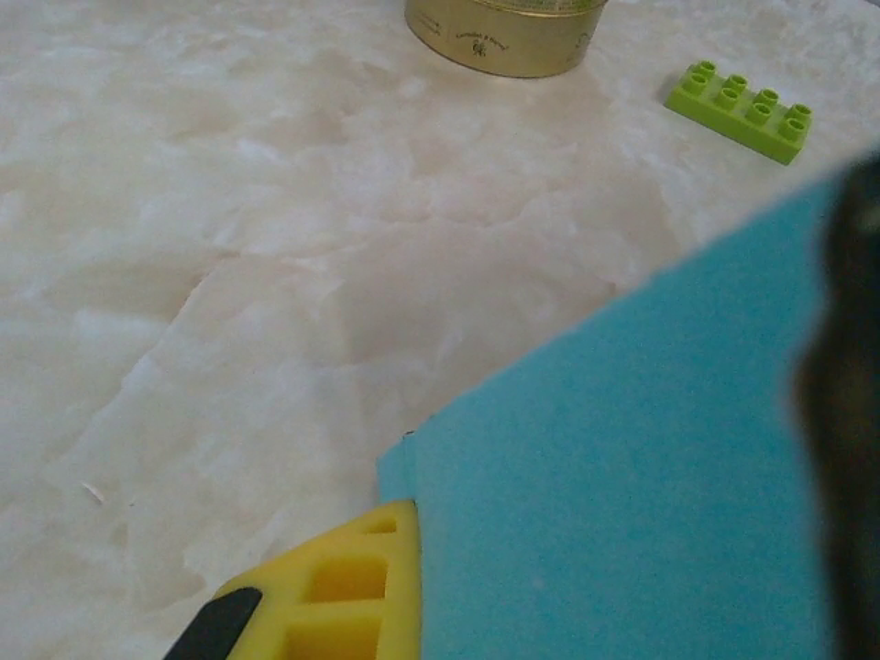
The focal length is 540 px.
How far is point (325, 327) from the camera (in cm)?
16.3
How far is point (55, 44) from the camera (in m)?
0.22
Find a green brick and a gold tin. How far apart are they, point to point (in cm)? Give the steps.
Green brick: at (750, 117), depth ≈ 24.8 cm
Gold tin: at (502, 37), depth ≈ 24.0 cm
Offset in the image plane ≈ 12.0 cm
Depth offset = 24.8 - 24.0 = 0.8 cm
Distance = √(offset in the image plane² + depth offset²) = √(12.0² + 0.8²) = 12.0 cm
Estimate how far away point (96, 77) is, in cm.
21.1
